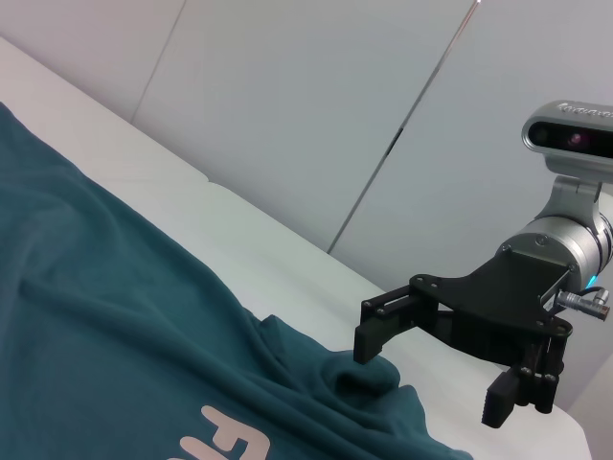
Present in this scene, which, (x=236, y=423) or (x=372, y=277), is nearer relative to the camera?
(x=236, y=423)

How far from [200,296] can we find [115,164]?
0.29m

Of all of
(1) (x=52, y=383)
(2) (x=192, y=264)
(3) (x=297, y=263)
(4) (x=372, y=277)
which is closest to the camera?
(1) (x=52, y=383)

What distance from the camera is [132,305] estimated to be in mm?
398

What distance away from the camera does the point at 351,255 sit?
85.6cm

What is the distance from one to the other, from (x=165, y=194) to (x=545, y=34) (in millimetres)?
514

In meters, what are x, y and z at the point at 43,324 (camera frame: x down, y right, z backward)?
(0.054, -0.154, -0.354)

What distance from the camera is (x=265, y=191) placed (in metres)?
0.89

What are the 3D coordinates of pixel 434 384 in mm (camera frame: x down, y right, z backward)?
(155, 137, -603)

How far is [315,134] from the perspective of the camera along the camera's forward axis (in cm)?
85.4

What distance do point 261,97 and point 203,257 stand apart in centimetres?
36.9

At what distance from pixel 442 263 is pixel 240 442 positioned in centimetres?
52.8

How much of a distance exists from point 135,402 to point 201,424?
0.04 meters

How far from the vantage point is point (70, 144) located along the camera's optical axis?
2.251 feet

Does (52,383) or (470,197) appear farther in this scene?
(470,197)

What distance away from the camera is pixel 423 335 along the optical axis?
734 mm

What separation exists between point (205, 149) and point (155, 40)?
0.615 ft

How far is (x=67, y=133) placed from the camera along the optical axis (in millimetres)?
716

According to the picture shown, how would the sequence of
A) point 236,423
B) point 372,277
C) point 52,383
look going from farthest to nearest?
point 372,277, point 236,423, point 52,383

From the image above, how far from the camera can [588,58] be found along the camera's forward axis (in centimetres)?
73.1

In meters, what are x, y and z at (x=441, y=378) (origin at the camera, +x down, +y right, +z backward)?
(0.155, 0.151, -0.631)

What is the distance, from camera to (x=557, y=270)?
36.0 cm

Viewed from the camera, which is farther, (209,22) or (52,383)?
(209,22)
